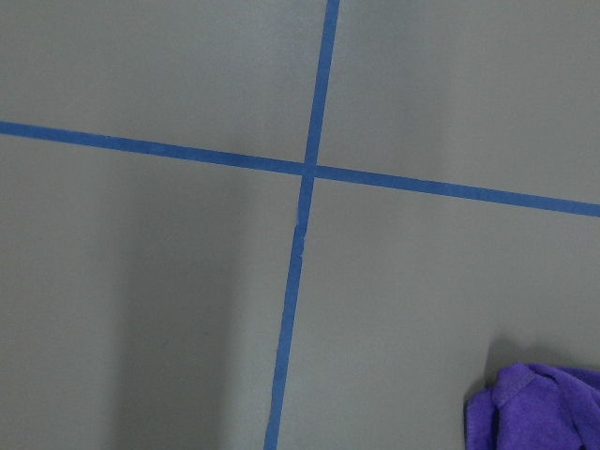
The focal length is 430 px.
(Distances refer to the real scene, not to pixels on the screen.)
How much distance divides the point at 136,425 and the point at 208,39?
306 mm

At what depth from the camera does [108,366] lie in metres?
0.34

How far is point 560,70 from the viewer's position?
0.34 meters

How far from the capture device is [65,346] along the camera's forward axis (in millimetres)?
336

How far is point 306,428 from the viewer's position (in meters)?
0.34

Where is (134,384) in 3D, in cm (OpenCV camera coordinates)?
(-13.0, 12.5, 33.7)

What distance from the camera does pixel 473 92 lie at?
13.51 inches

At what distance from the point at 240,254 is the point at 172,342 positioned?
86 millimetres

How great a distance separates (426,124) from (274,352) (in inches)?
8.50

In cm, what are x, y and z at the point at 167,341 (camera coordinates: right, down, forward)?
(-10.4, 9.2, 33.7)

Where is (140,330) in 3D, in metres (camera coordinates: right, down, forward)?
(-0.125, 0.083, 0.337)

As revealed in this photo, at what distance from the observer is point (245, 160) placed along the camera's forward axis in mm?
338

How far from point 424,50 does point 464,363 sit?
0.819ft

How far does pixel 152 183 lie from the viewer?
338 mm

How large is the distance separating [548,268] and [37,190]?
0.41 metres

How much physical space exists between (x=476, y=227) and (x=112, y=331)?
296 mm

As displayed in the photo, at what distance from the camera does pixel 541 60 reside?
344 millimetres

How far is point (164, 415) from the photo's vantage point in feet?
1.11
